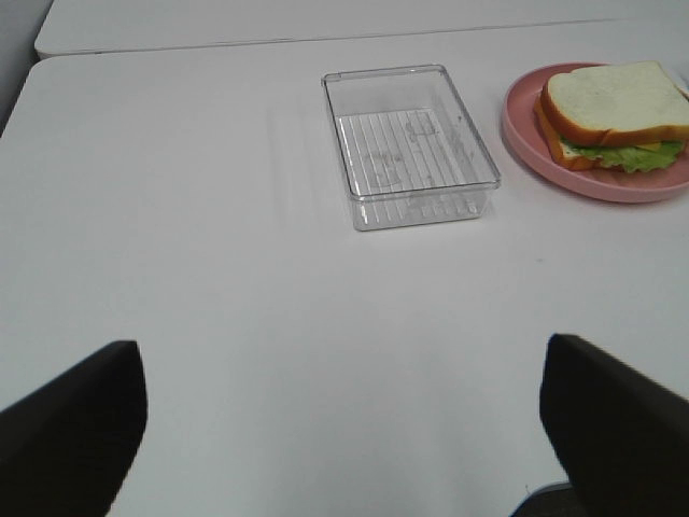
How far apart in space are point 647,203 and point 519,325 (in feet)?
0.670

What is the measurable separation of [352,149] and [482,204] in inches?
6.06

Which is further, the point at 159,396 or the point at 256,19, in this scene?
the point at 256,19

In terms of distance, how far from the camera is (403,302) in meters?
0.432

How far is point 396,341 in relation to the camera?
16.02 inches

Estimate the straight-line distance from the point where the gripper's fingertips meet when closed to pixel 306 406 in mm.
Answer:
268

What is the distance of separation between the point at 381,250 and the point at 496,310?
0.109 metres

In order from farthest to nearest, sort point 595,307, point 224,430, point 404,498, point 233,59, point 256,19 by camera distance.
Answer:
point 256,19 > point 233,59 > point 595,307 > point 224,430 > point 404,498

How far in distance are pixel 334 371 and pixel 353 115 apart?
0.313 m

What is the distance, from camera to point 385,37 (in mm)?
713

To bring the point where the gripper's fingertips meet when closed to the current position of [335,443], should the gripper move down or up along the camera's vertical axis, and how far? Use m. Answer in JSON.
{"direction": "down", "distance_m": 0.107}

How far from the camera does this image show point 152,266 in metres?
0.453

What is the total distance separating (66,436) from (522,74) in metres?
0.606

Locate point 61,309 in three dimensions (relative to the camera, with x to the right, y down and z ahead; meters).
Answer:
(-0.222, 0.059, 0.423)

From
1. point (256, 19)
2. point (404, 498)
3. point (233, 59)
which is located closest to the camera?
point (404, 498)

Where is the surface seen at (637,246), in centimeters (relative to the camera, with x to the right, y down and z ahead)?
(26.1, 1.0, 47.4)

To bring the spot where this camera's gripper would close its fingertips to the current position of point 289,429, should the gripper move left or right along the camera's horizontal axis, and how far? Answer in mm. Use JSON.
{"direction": "left", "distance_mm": 36}

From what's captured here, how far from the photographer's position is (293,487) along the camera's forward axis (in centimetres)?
33.8

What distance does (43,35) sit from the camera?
2.291ft

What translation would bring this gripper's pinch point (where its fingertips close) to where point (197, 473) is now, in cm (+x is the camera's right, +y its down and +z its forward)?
(-9.3, 12.1, 22.2)

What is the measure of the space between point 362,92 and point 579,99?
0.730ft

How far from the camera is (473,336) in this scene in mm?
411

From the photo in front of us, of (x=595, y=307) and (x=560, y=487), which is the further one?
(x=595, y=307)

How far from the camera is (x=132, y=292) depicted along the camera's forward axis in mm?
435

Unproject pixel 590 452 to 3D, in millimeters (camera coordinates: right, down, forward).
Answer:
(47, 41, 102)

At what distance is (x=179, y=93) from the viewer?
24.44 inches

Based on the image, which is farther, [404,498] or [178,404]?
[178,404]
